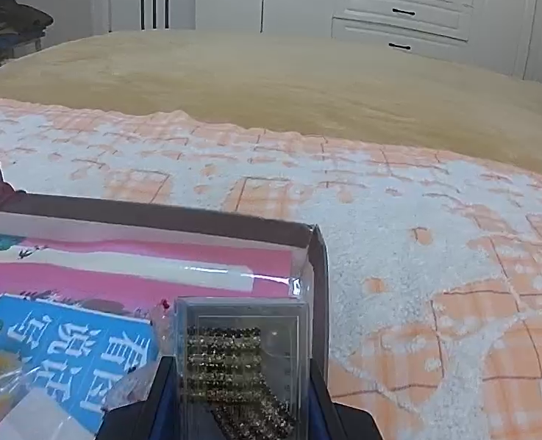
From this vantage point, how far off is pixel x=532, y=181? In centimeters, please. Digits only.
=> 53
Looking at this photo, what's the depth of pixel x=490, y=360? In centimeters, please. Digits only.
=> 24
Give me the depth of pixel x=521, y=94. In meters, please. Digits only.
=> 1.17
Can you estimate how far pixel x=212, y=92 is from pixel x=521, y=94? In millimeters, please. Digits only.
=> 974
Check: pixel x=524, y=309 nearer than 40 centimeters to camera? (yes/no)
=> yes
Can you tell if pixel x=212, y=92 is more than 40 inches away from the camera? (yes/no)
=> no
